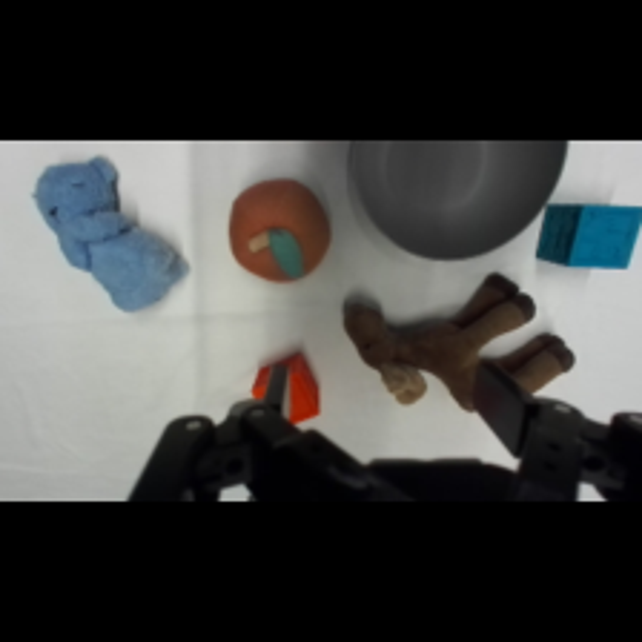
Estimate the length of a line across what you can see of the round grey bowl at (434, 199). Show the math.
True span ~ 16.1 cm
Edges: (362, 200), (545, 200)
Span in the image = 545 - 362 = 183 px
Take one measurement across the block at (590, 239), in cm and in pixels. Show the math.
True span ~ 5.5 cm
Edges: (590, 207), (590, 267)
Span in the image = 267 - 207 = 60 px
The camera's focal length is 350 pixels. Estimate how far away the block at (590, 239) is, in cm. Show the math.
Depth = focal length * true span / span in the image = 350 * 5.5 / 60 = 32.1 cm
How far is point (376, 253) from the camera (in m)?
0.379
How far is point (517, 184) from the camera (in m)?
0.328
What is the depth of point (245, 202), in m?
0.313
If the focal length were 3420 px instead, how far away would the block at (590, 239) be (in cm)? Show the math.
Depth = focal length * true span / span in the image = 3420 * 5.5 / 60 = 313.5 cm
